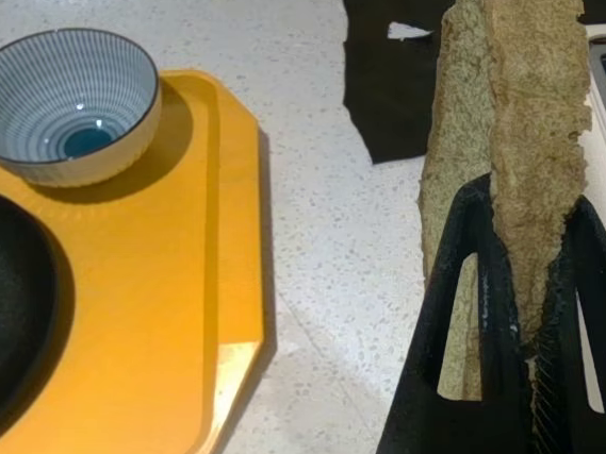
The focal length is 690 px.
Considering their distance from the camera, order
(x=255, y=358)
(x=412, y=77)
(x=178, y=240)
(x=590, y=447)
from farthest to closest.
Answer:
(x=412, y=77) > (x=178, y=240) > (x=255, y=358) > (x=590, y=447)

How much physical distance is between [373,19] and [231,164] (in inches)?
8.19

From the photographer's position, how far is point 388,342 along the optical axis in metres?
0.432

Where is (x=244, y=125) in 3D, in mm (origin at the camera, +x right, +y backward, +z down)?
(-38, -501, -71)

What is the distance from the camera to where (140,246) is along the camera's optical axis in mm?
486

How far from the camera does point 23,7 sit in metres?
0.616

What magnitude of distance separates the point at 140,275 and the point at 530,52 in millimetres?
409

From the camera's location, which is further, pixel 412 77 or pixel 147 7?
pixel 147 7

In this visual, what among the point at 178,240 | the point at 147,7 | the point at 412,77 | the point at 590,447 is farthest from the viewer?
the point at 147,7

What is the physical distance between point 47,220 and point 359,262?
8.22 inches

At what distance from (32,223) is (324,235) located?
0.182m

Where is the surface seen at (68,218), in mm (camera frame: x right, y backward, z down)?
(-152, -500, -6)

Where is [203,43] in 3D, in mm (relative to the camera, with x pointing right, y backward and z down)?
(-77, -590, -151)

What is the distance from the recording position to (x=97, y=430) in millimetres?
418

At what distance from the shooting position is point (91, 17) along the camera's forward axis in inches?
23.95

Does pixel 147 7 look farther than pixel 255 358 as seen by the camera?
Yes

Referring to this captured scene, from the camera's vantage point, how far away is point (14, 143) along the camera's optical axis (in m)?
0.497

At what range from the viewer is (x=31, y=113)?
0.509 metres

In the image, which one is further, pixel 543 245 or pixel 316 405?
pixel 316 405

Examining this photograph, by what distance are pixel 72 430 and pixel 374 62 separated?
0.346 metres

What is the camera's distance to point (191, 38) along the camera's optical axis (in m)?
0.593

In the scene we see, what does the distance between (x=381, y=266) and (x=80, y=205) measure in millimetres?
209

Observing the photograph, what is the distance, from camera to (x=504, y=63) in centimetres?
9.1
